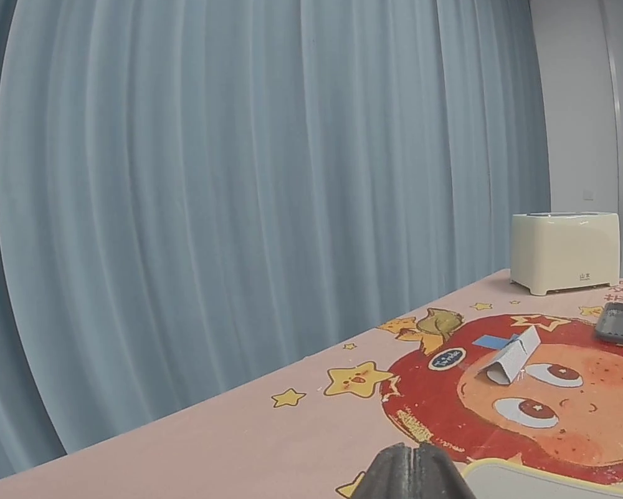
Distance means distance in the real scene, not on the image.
Please determine how far apart the spot at x=332, y=166 and the spot at x=161, y=430 are. -> My estimate is 939 mm.
What's the distance to the spot at x=161, y=430 from the camera position? -> Roughly 306 mm.
The spot at x=245, y=242 closer than the spot at x=366, y=348? (Y/N) -> N.
depth of the spot at x=328, y=173 -> About 1083 mm from the camera.
What distance separates the spot at x=402, y=43 from the camera? -> Roughly 1231 mm.
